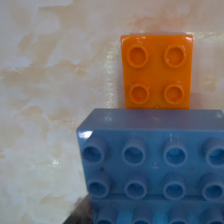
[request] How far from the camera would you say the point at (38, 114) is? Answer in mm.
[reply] 128 mm.
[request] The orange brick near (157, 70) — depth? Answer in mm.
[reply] 80 mm.
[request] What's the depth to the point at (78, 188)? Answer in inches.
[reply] 5.7 in.
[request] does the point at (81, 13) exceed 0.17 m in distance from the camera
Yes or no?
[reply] No.
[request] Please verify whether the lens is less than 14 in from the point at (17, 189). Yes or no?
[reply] Yes.
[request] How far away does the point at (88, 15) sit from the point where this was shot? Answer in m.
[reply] 0.096 m.
